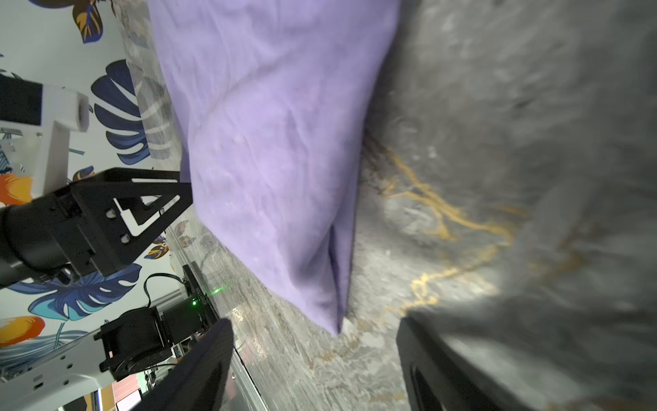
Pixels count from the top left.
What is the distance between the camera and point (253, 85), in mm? 86 millimetres.
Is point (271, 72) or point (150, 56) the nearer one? Point (271, 72).
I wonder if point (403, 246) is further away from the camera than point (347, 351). No.
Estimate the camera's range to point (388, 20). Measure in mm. 62 millimetres.
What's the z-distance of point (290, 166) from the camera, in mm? 91 millimetres.
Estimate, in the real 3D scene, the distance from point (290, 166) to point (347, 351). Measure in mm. 104 millimetres.
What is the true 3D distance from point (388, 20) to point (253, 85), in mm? 50 millimetres.
